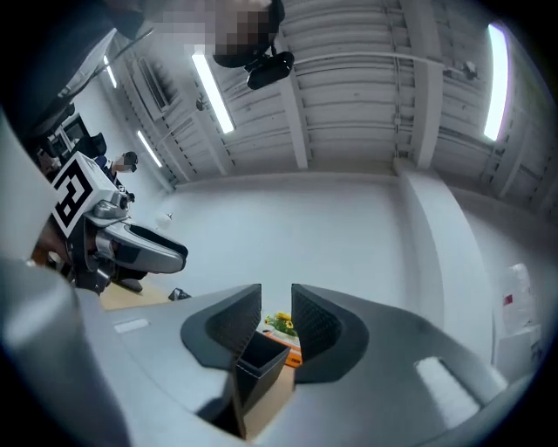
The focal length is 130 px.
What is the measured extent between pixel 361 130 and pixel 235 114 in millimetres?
2116

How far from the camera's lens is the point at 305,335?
8.8 cm

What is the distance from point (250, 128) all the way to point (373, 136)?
205.1 centimetres

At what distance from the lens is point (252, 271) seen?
124.6 cm

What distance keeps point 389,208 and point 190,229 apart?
2.833m

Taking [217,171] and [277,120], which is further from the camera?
[217,171]

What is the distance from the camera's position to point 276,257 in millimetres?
1277

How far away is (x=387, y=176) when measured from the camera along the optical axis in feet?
4.997

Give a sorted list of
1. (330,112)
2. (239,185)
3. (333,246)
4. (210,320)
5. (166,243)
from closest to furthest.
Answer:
(210,320) < (166,243) < (333,246) < (330,112) < (239,185)

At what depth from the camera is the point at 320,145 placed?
200.0cm

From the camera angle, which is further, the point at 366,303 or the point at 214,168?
the point at 214,168

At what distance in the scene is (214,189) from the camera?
258.7cm

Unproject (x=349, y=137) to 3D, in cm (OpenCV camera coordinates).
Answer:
(109.1, -132.1, 171.1)

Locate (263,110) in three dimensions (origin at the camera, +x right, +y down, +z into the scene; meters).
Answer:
(-0.251, -1.811, 1.757)

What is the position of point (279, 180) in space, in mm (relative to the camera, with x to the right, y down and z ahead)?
(3, -706, 2164)

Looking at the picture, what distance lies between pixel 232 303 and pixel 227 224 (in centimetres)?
182.6

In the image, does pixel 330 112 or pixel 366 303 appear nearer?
pixel 366 303

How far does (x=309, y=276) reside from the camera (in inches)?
42.69

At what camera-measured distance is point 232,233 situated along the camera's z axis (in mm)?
1631

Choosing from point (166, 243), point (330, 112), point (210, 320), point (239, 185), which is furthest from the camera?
point (239, 185)

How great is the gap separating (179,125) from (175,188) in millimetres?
1996

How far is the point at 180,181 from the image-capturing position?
3531 mm

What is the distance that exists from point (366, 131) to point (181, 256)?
243.6cm
